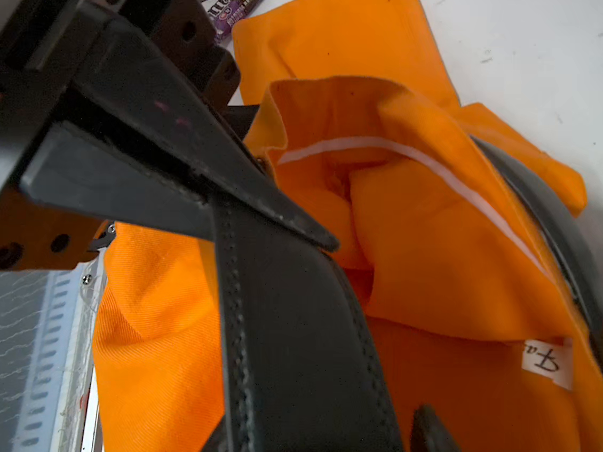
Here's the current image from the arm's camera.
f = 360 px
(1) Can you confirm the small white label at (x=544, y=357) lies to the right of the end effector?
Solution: Yes.
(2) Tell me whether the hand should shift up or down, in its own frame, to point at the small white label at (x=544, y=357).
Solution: Down.
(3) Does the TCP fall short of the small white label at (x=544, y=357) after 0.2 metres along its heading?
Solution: No.
